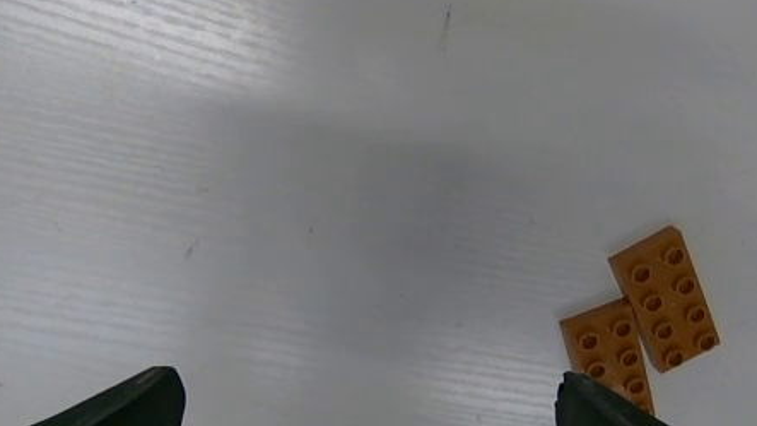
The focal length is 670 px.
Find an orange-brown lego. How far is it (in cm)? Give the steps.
Position in the image: (657, 279)
Endpoints: (636, 312), (699, 284)
Size in pixels = √((699 - 636)² + (312 - 284)²) = 69 px
Actual size ≈ 2.9 cm
Distance from the camera = focal length × actual size / size in pixels = 670 × 2.9 / 69 = 28.2 cm
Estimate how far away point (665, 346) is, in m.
0.309
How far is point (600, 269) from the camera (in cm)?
30.0
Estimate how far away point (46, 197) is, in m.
0.262
